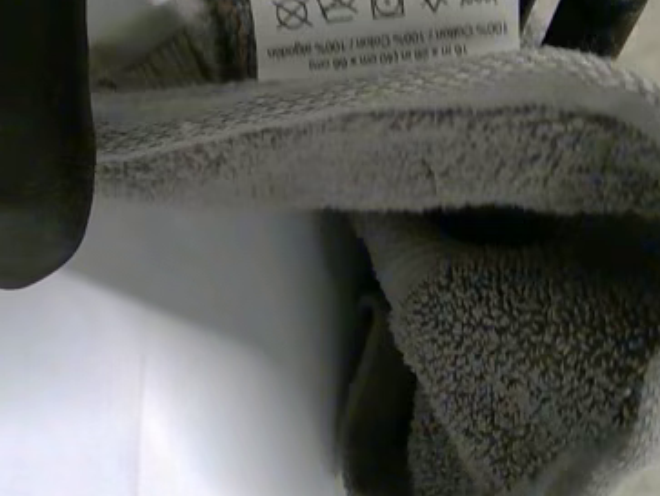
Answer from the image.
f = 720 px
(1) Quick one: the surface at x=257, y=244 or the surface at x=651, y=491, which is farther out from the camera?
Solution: The surface at x=651, y=491.
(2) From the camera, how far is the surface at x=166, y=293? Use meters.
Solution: 0.162 meters.
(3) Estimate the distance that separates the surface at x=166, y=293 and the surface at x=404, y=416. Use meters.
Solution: 0.092 meters.
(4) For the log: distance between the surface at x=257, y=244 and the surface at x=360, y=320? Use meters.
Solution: 0.075 meters.
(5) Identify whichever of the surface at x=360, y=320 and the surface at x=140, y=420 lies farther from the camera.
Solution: The surface at x=360, y=320.
